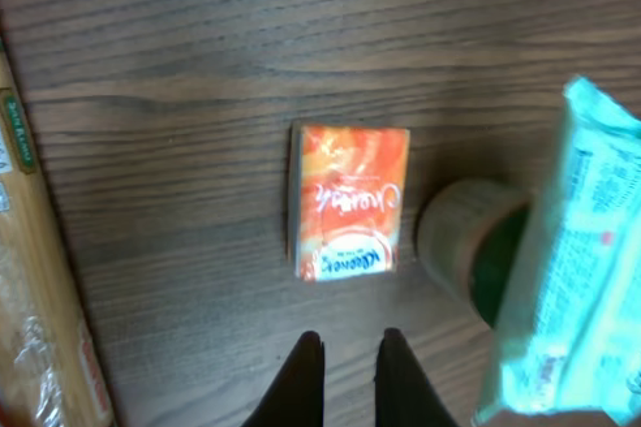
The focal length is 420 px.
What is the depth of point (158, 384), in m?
0.225
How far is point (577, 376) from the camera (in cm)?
15.8
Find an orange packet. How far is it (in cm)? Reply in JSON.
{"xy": [347, 158], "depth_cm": 19.4}
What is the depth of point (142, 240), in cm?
20.4
